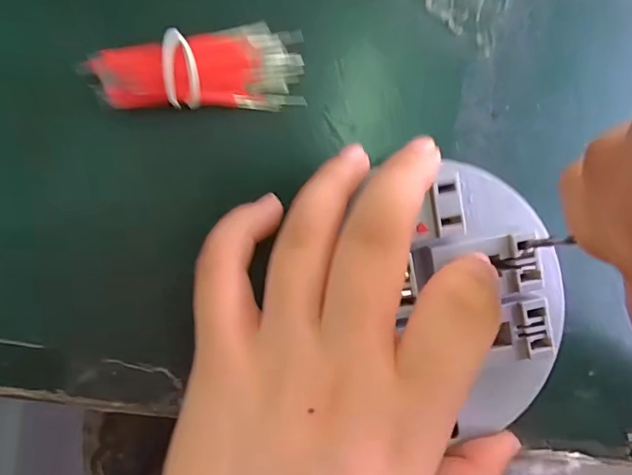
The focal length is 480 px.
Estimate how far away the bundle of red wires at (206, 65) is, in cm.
16.0
